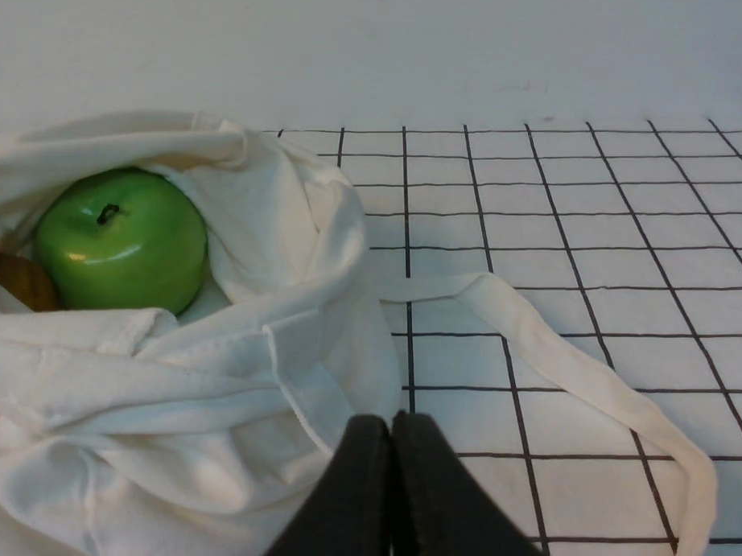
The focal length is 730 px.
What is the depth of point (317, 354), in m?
0.282
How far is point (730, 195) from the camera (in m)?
0.487
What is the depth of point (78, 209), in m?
0.342
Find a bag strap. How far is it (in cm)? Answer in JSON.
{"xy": [481, 291], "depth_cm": 39.5}
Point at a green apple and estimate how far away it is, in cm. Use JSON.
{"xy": [120, 245], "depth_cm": 33.5}
